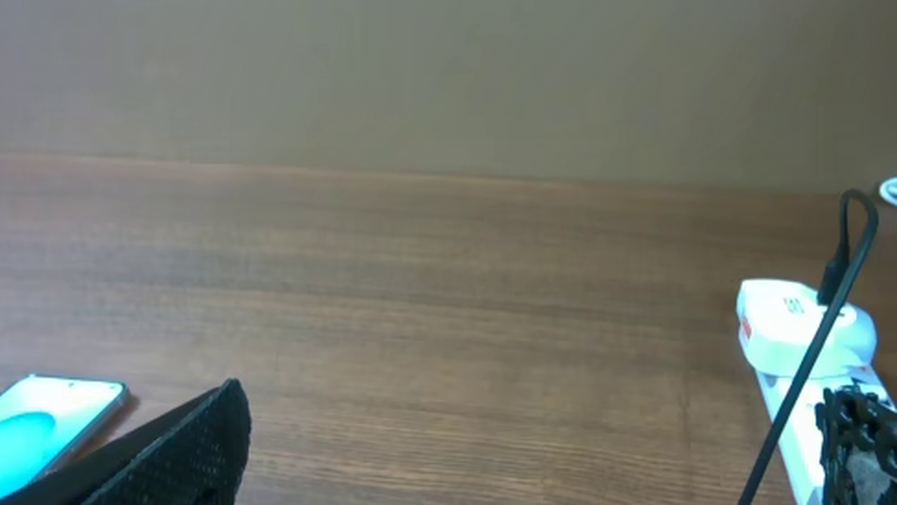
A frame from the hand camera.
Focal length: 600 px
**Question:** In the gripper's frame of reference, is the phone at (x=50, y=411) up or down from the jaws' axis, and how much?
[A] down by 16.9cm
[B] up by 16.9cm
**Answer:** A

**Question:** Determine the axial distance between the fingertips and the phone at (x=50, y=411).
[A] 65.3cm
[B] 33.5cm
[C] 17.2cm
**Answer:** C

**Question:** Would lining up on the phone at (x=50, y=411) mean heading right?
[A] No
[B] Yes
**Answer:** A

